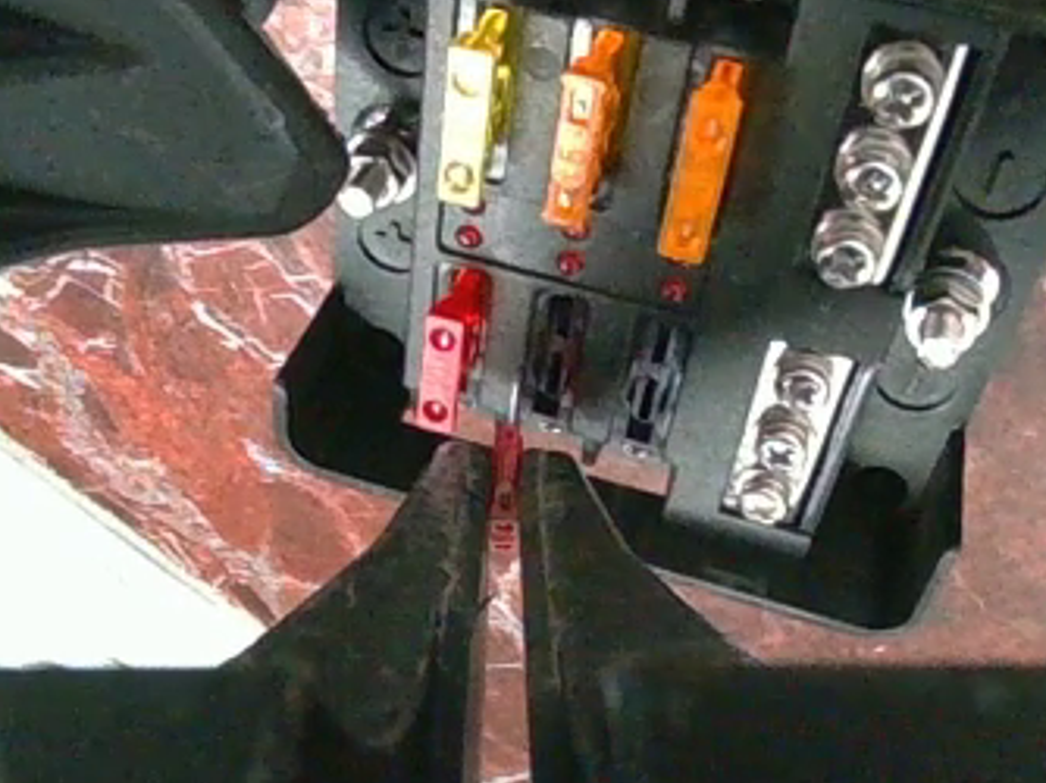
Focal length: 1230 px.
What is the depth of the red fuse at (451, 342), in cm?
15.8
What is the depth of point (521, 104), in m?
0.132
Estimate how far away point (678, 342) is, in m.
0.147
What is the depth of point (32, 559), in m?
0.262
